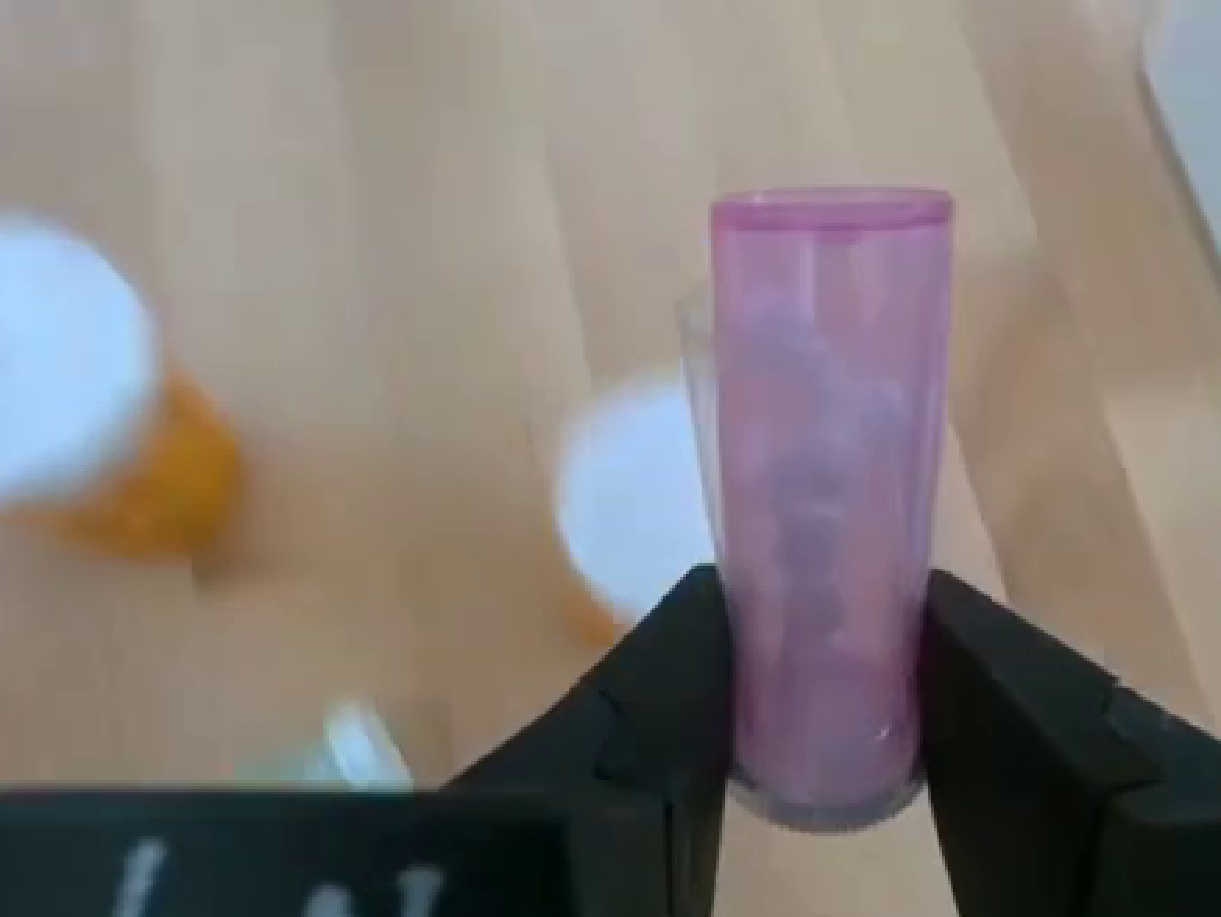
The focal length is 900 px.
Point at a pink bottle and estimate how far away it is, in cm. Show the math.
Location: (829, 480)
Edges: (788, 822), (828, 190)
Span in the image = √((828 - 788)² + (822 - 190)²) = 633 px
True span ≈ 6.4 cm
Depth = focal length × true span / span in the image = 900 × 6.4 / 633 = 9.1 cm
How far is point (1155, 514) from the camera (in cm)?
25.5
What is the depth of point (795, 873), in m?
0.203
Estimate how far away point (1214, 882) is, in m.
0.049
